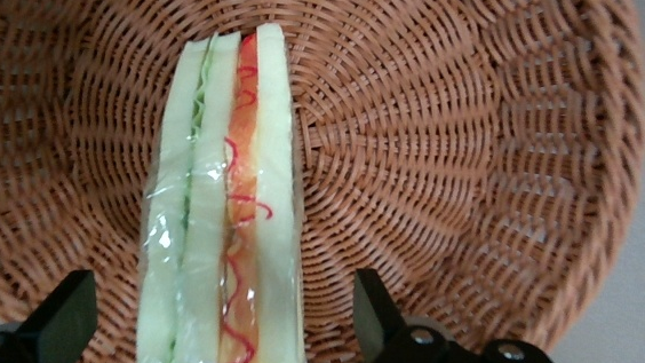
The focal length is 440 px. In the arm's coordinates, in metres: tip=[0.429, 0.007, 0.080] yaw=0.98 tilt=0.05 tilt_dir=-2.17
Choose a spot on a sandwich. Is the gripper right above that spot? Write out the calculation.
Sandwich: at (224, 208)
Where the gripper would land: (249, 276)
Error right in the picture ≈ -0.007 m
Error up in the picture ≈ 0.029 m
Picture right, in the arm's axes = (cos(yaw), sin(yaw)) = (cos(0.98), sin(0.98)) = (0.557, 0.830)
Picture up, in the arm's axes = (-sin(yaw), cos(yaw)) = (-0.830, 0.557)
Move = error right × picture right + error up × picture up = -0.007 × (0.557, 0.830) + 0.029 × (-0.830, 0.557) = (-0.028, 0.010) m
Target = tip + move = (0.429, 0.007) + (-0.028, 0.010) = (0.401, 0.017) m
Distance to move = √((-0.028)² + 0.010²) = 0.030 m
Lined up (within 0.02 m)? 0.030 ≥ 0.02, so no
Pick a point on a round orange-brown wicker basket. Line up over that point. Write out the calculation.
Round orange-brown wicker basket: at (428, 81)
Where the gripper would land: (249, 276)
Error right in the picture ≈ 0.079 m
Error up in the picture ≈ 0.067 m
Picture right, in the arm's axes = (cos(yaw), sin(yaw)) = (cos(0.98), sin(0.98)) = (0.557, 0.830)
Picture up, in the arm's axes = (-sin(yaw), cos(yaw)) = (-0.830, 0.557)
Move = error right × picture right + error up × picture up = 0.079 × (0.557, 0.830) + 0.067 × (-0.830, 0.557) = (-0.012, 0.103) m
Target = tip + move = (0.429, 0.007) + (-0.012, 0.103) = (0.417, 0.110) m
Distance to move = √((-0.012)² + 0.103²) = 0.104 m
Lined up to begin with (within 0.02 m)? 0.104 ≥ 0.02, so no
